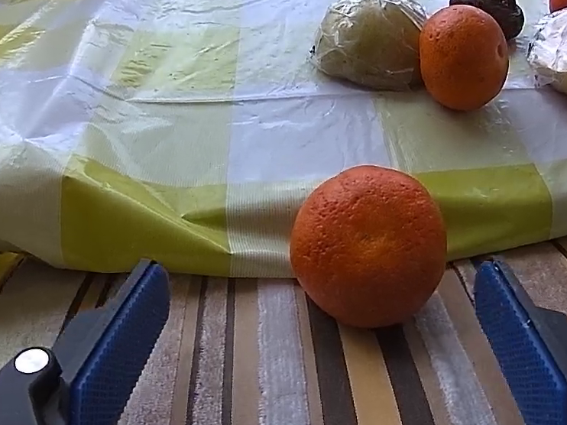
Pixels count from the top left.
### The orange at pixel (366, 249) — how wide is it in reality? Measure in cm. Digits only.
4

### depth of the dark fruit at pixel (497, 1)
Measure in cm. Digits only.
22

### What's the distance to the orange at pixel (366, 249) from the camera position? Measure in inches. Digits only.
5

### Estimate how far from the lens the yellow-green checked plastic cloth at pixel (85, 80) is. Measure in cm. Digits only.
18

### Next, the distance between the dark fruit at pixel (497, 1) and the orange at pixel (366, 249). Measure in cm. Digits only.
17

